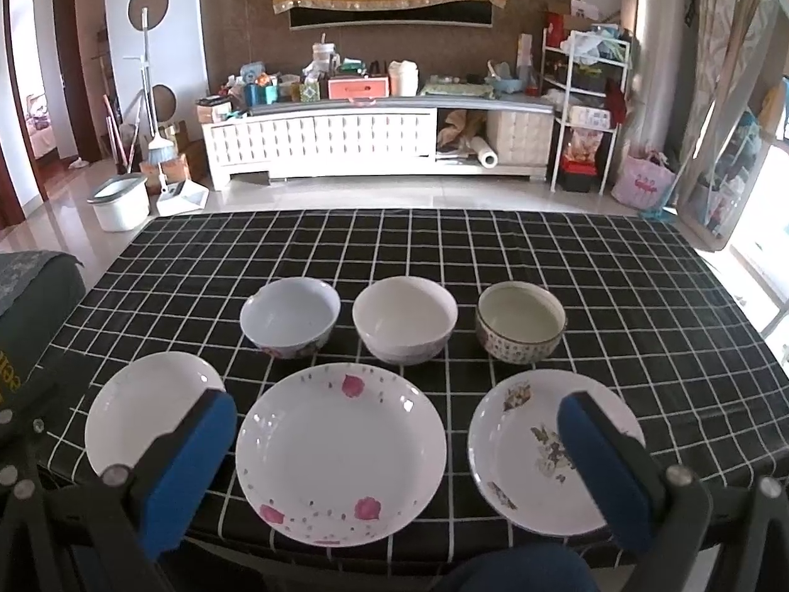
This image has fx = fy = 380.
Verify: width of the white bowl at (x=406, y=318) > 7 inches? No
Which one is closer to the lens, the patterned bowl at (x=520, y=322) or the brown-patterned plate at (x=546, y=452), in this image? Looks like the brown-patterned plate.
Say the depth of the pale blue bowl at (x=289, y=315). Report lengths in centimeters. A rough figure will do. Depth: 46 centimeters.
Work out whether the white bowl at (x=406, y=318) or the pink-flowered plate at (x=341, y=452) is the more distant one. the white bowl
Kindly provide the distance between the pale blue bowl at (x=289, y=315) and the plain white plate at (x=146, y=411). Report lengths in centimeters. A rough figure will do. It comes to 21 centimeters.
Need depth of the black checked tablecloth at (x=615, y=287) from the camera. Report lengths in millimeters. Around 534 millimeters.
